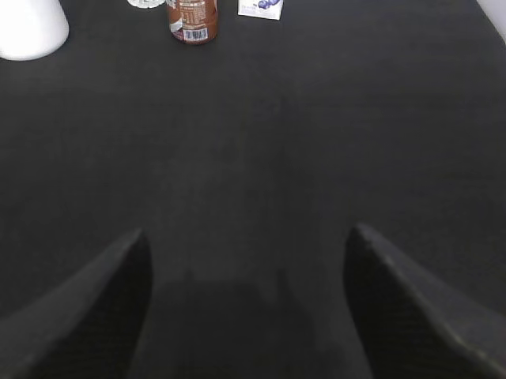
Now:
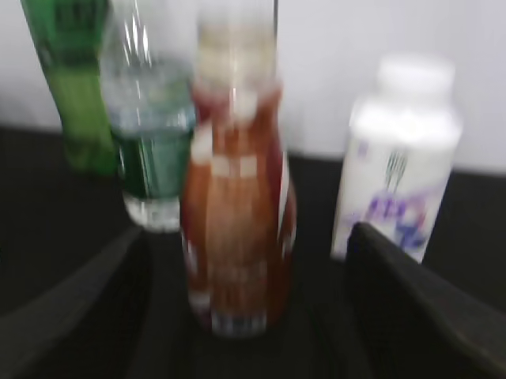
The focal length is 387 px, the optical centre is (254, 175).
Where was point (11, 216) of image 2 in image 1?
[76, 13]
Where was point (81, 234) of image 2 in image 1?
[117, 17]
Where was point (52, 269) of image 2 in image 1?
[111, 30]
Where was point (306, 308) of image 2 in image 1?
[224, 35]
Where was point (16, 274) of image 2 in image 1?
[95, 33]
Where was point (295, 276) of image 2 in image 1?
[219, 26]
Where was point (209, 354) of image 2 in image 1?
[188, 49]
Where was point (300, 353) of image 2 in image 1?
[221, 47]
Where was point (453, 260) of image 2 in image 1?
[285, 17]
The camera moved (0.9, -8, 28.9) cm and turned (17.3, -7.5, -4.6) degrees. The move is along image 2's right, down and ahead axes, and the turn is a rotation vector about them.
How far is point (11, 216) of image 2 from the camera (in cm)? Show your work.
In image 1: (76, 13)
Lens distortion: small
Corrected for the turn = (76, 13) rotated by (-17.3, 7.5, 4.6) degrees = (153, 133)
Shift in x = 153 - 11 = 142 px
Pixels from centre = 153 - 254 = -101 px
Depth = (focal length · move right - pixels from centre · move ahead) / shift = (387 · 0.9 - (-101) · 28.9) / 142 = (348.3 - (-2918.9)) / 142 = 3267.2 / 142 = 23.0 cm
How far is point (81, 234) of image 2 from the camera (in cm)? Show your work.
In image 1: (117, 17)
Lens distortion: small
Corrected for the turn = (117, 17) rotated by (-17.3, 7.5, 4.6) degrees = (187, 137)
Shift in x = 187 - 81 = 106 px
Pixels from centre = 187 - 254 = -67 px
Depth = (focal length · move right - pixels from centre · move ahead) / shift = (387 · 0.9 - (-67) · 28.9) / 106 = (348.3 - (-1936.3)) / 106 = 2284.6 / 106 = 21.6 cm
